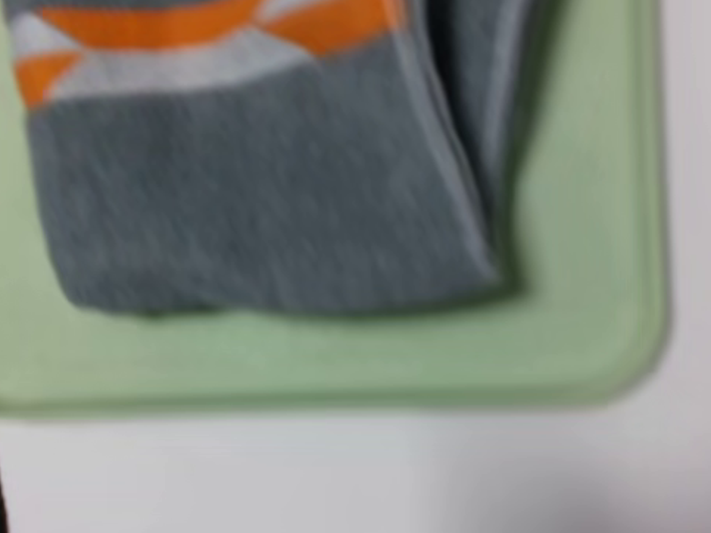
<question>What distance separates the towel seen at 252,198 from the camera?</question>
<answer>Around 0.313 m.</answer>
<question>Give me the depth of the tray seen at 295,357.</question>
<answer>Around 0.338 m.</answer>
<question>At what distance from the camera does point 669,517 appear?</question>
<answer>Looks like 0.323 m.</answer>
<question>How far back from the lens is point 71,426?</question>
<answer>Approximately 0.348 m.</answer>
<question>Depth to point 623,102, please.</question>
<answer>About 0.328 m.</answer>
<question>What depth does the camera see point 150,359 at?</question>
<answer>It's roughly 0.344 m from the lens.</answer>
